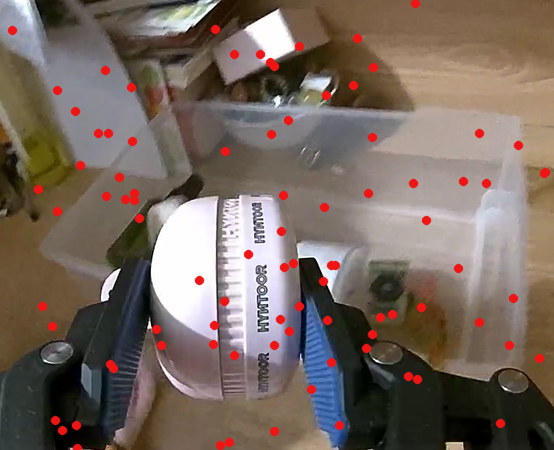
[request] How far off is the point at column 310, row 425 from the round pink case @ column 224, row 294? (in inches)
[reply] 6.0
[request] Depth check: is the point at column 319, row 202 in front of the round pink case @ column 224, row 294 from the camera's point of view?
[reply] No
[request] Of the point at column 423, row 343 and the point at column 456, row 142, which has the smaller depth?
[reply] point at column 423, row 343
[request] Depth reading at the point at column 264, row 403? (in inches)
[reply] 9.1
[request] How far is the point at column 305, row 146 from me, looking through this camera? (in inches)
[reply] 12.6
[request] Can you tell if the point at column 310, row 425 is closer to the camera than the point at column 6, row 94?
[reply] Yes
